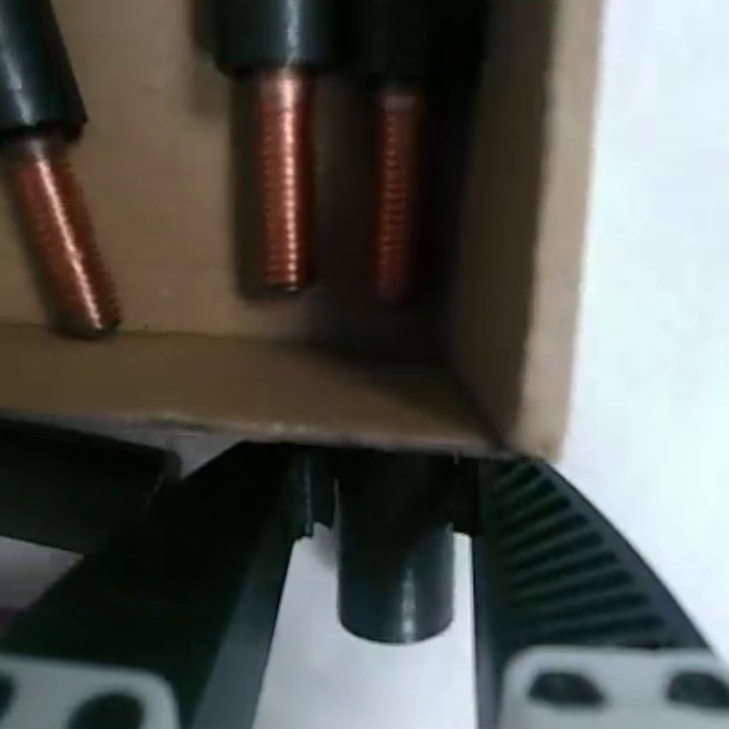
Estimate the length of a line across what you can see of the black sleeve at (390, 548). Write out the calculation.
Physical size ≈ 1.7 cm
Edge pixels: (339, 548), (454, 549)
Size in the image = √((454 - 339)² + (549 - 548)²) = 115 px
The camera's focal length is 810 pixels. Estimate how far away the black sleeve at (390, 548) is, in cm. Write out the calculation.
Distance = focal length × physical size / size in the image = 810 × 1.7 / 115 = 12.0 cm
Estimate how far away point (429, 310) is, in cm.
12.0
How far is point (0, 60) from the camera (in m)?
0.11
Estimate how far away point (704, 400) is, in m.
0.12
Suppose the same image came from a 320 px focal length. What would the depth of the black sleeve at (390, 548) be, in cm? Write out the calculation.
Distance = focal length × physical size / size in the image = 320 × 1.7 / 115 = 4.7 cm
